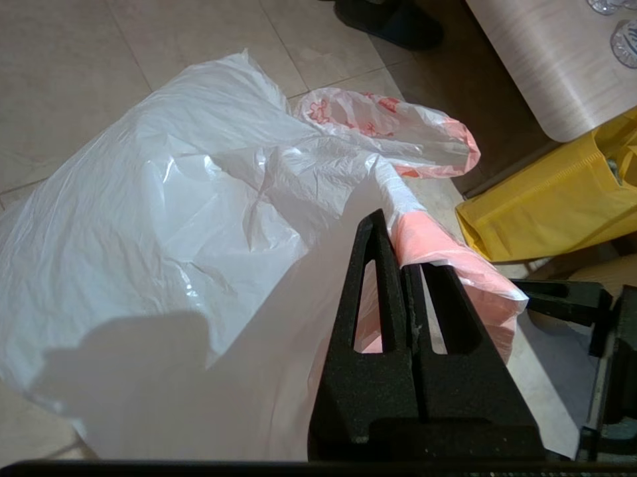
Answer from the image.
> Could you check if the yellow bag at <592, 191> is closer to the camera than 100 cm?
yes
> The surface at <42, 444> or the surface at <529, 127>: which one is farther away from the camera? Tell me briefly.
Probably the surface at <529, 127>.
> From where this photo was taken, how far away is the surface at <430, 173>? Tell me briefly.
Depth: 66.6 cm.
